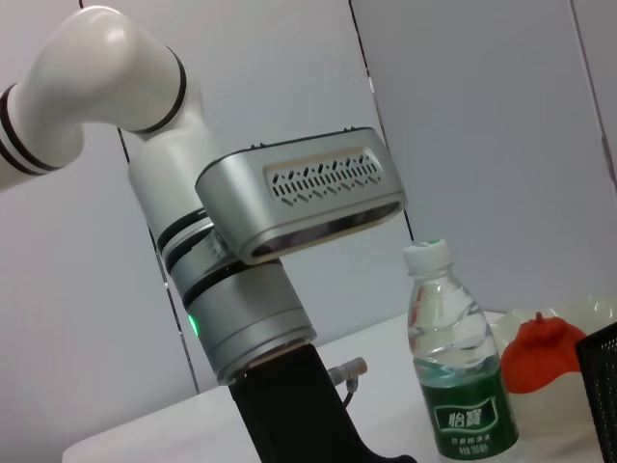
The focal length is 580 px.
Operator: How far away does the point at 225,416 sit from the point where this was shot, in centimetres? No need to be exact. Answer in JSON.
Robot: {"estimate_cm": 72}
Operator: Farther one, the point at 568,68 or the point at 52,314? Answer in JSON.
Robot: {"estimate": "point at 52,314"}
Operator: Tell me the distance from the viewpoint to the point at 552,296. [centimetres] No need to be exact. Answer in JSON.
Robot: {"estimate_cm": 74}
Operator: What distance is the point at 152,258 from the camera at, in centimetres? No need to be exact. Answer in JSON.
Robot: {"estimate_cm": 85}
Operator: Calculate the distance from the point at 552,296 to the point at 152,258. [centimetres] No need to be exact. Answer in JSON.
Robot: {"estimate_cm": 55}
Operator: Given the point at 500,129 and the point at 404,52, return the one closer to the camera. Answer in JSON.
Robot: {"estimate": "point at 500,129"}
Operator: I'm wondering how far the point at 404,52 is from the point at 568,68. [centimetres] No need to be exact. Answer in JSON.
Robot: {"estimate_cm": 29}
